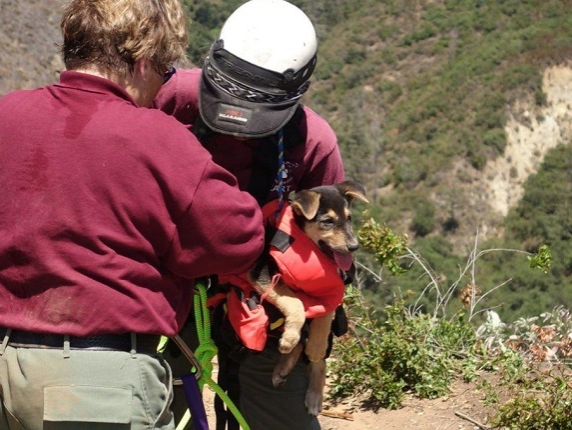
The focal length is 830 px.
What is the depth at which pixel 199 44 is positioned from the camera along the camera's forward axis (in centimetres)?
1720

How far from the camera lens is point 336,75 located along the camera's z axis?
51.5 m

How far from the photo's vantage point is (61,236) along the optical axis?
2.08 meters

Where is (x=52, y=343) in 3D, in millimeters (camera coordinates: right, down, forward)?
(-588, 324, 2125)

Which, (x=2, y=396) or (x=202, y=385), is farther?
(x=202, y=385)

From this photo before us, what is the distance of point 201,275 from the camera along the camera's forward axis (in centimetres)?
235

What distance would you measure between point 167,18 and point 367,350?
316 centimetres

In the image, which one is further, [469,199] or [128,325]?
[469,199]

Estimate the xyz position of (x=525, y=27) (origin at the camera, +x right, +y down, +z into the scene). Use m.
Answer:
(14.63, -11.44, 50.25)

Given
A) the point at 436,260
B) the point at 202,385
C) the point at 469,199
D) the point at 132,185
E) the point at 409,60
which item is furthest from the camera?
the point at 409,60

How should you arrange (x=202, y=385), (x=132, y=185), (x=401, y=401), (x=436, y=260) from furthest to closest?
(x=436, y=260)
(x=401, y=401)
(x=202, y=385)
(x=132, y=185)

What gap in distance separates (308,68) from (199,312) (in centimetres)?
95

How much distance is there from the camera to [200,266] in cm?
228

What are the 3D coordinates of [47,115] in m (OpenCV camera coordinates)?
(-0.60, -0.25, 2.14)

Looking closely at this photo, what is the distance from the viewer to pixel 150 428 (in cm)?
219

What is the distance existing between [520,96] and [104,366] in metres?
45.5

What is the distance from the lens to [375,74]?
169 ft

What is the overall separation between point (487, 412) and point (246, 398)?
1993 mm

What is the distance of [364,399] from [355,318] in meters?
0.53

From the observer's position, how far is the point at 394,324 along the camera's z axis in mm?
5085

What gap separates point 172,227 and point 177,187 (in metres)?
0.11

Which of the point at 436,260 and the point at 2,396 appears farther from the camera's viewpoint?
the point at 436,260

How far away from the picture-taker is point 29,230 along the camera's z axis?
6.86ft
